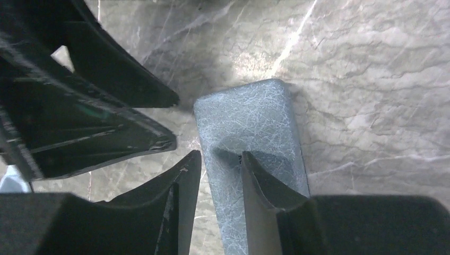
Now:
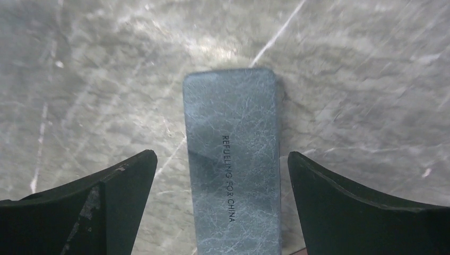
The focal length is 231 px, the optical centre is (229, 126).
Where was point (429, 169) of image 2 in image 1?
out of view
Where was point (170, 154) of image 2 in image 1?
hidden
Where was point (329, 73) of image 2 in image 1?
[356, 74]
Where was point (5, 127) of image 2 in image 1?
hidden
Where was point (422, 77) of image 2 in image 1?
out of view
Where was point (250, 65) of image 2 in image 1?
[267, 79]
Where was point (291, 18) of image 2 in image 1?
[303, 23]
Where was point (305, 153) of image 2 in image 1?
[341, 167]
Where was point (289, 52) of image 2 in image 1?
[307, 59]
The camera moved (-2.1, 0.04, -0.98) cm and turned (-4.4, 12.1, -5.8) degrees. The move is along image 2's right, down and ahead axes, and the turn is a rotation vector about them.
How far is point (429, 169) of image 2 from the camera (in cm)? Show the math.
Same point in image 1: out of view, so can't triangulate
Depth ≈ 17.3 cm
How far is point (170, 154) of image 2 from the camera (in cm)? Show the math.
Same point in image 1: hidden, so can't triangulate
Depth ≈ 21.3 cm
